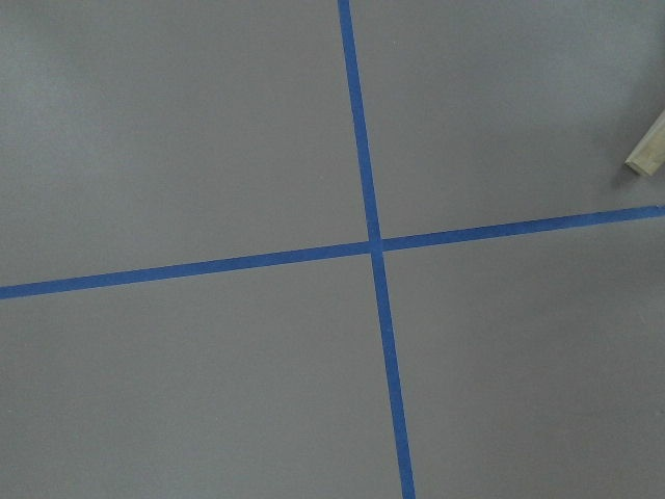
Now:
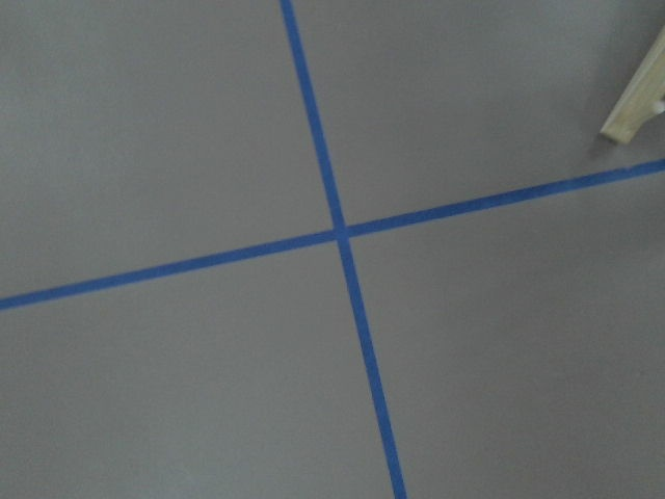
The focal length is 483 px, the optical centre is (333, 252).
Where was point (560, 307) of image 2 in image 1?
[587, 337]
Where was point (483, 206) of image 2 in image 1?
[517, 231]
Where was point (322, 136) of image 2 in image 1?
[364, 150]
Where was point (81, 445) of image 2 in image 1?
[86, 443]
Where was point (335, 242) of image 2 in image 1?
[368, 255]
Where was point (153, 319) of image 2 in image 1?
[176, 317]
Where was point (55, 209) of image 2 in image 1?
[88, 197]
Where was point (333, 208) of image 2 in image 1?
[369, 220]
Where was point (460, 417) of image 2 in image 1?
[482, 442]
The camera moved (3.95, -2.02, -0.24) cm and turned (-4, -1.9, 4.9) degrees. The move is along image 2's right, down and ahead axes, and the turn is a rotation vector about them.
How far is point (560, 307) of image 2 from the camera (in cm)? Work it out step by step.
Same point in image 1: (587, 337)
Lens distortion: small
With the camera's turn undone = (587, 337) rotated by (4, 1.9, -4.9) degrees = (611, 281)
Shift in x = 611 - 560 = 51 px
Pixels from centre = 611 - 333 = 278 px
Depth = (focal length * move right - pixels from centre * move ahead) / shift = (483 * 3.95 - 278 * (-0.24)) / 51 = (1907.85 - (-66.72)) / 51 = 1974.57 / 51 = 38.7 cm
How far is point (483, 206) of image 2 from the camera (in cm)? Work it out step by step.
Same point in image 1: (517, 231)
Lens distortion: small
With the camera's turn undone = (517, 231) rotated by (4, 1.9, -4.9) degrees = (533, 180)
Shift in x = 533 - 483 = 50 px
Pixels from centre = 533 - 333 = 200 px
Depth = (focal length * move right - pixels from centre * move ahead) / shift = (483 * 3.95 - 200 * (-0.24)) / 50 = (1907.85 - (-48)) / 50 = 1955.85 / 50 = 39.1 cm
